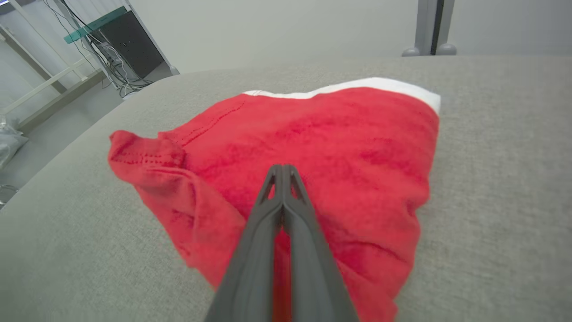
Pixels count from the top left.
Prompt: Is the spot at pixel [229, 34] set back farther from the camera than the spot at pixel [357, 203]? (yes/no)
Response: yes

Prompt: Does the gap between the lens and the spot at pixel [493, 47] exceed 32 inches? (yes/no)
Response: no

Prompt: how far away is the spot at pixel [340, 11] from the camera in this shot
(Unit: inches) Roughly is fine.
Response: The camera sees the spot at pixel [340, 11] at a depth of 20 inches.

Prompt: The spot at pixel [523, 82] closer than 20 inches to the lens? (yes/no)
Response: yes

